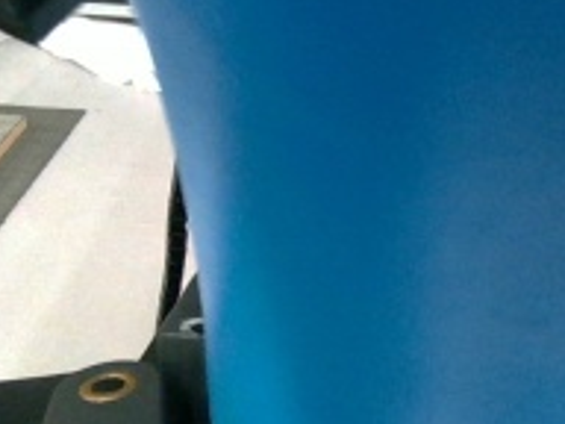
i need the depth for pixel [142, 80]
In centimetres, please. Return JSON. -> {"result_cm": 174.0}
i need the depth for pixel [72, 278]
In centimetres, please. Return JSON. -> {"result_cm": 120.1}
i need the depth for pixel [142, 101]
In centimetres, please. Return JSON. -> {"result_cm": 168.9}
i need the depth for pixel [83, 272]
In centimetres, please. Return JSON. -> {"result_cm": 121.2}
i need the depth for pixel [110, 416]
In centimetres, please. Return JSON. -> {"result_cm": 7.5}
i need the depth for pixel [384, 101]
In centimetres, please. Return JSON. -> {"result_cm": 4.0}
